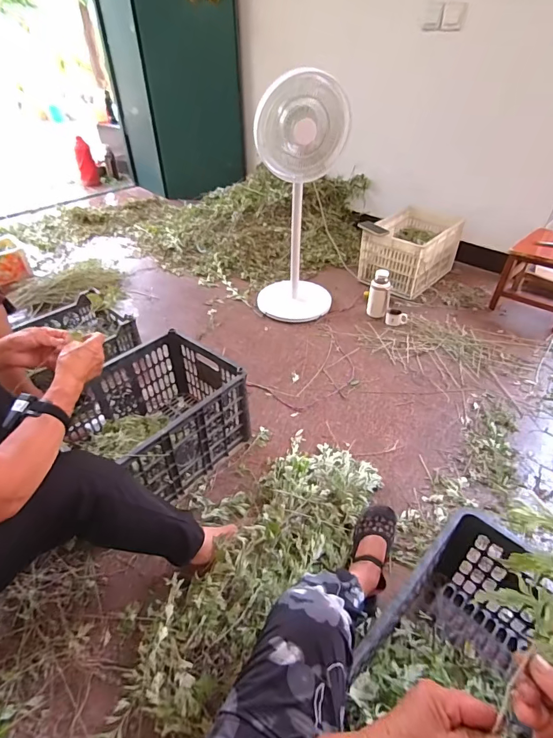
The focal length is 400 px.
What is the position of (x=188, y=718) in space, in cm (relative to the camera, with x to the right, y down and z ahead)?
(-15.2, 60.5, 68.9)

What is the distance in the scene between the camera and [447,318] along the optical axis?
1.93 m

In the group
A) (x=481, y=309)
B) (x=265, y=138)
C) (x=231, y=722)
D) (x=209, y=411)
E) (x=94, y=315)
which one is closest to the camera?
(x=231, y=722)

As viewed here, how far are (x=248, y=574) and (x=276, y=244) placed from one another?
5.943 ft

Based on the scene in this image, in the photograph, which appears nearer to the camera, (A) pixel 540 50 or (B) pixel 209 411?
(B) pixel 209 411

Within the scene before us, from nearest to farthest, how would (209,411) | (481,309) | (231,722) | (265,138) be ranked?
1. (231,722)
2. (209,411)
3. (265,138)
4. (481,309)

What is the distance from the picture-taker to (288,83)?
4.415 ft

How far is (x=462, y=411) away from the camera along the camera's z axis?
1409mm

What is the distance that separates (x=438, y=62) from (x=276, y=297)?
155.2 centimetres

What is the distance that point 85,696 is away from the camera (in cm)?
79.0

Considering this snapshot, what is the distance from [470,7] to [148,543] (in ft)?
8.62

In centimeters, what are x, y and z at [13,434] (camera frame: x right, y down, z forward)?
(-42.2, 10.5, 63.9)

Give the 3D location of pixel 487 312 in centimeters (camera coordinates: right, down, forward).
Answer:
(109.5, -29.3, 206.4)

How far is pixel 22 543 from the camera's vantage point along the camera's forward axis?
23.94 inches

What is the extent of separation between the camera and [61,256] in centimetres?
247.7

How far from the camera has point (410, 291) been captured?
2.02 metres

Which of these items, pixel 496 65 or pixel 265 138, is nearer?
pixel 265 138

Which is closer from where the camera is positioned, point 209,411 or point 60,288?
point 209,411

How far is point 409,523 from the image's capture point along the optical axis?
1.06 meters

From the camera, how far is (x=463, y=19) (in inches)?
77.04

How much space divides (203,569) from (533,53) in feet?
8.52

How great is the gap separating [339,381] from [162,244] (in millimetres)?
1672

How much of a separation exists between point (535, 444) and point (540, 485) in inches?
7.52
